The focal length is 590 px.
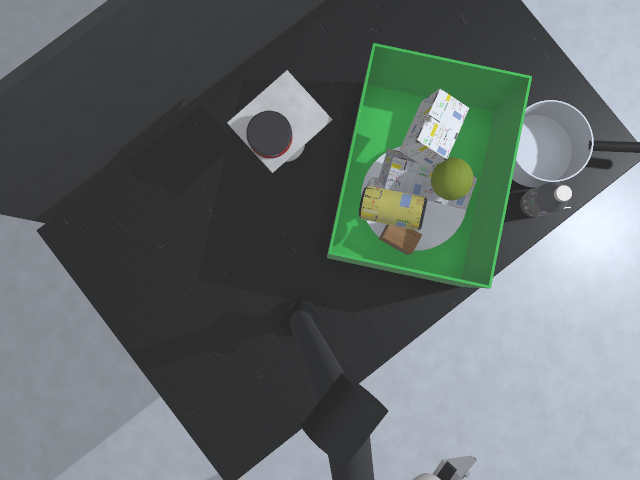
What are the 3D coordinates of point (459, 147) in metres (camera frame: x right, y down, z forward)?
(0.307, -0.204, 1.308)

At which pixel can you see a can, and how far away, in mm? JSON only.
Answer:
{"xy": [392, 208], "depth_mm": 1113}

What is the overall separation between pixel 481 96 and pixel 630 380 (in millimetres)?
1229

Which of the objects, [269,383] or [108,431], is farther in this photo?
[108,431]

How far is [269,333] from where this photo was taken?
1.284 meters

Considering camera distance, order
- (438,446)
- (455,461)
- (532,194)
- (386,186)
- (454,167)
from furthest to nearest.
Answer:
(438,446) → (532,194) → (386,186) → (454,167) → (455,461)

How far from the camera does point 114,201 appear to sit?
4.271 feet

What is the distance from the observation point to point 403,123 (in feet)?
4.302

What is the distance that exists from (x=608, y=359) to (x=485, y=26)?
1205mm

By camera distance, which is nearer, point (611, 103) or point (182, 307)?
point (182, 307)

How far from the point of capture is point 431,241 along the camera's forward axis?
1280 millimetres

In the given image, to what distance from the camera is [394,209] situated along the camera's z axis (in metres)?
1.113

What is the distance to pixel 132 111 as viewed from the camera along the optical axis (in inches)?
47.81

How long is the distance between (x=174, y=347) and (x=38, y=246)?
0.938 metres

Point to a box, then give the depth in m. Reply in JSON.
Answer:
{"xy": [434, 129], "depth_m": 1.077}

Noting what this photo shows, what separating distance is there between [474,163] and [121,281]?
0.814 metres

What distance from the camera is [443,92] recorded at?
109.5 cm

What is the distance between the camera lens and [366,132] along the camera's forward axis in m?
1.310

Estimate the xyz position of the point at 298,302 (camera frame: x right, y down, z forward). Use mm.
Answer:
(-42, 121, 1148)
